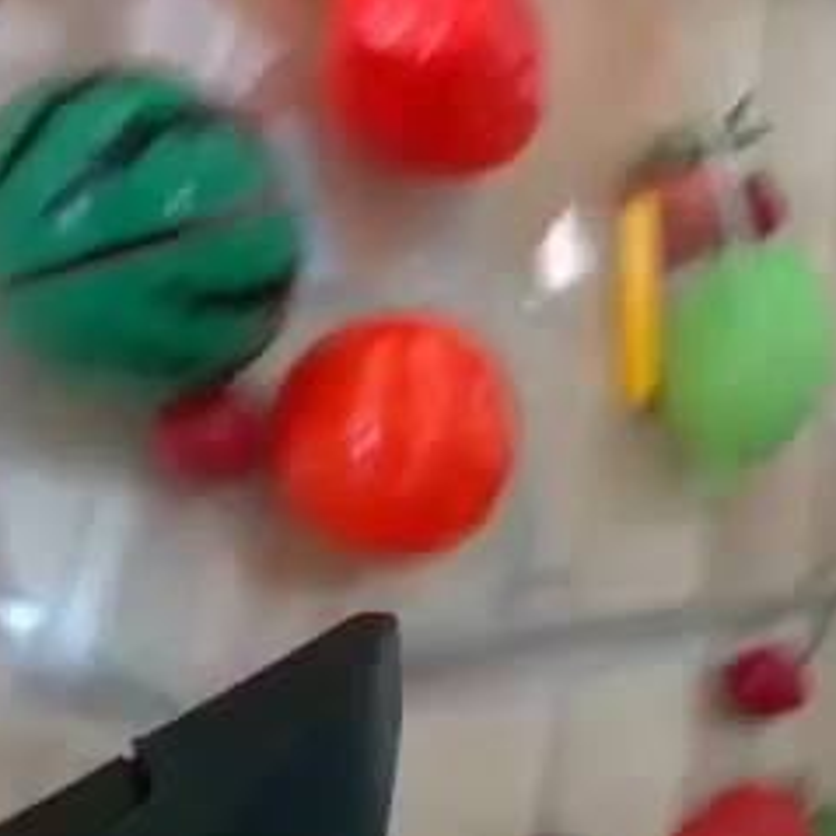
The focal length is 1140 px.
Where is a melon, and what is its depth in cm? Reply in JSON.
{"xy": [134, 222], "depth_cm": 19.5}
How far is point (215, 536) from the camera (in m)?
0.248
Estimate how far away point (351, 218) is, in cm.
28.9
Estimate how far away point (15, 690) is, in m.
0.217
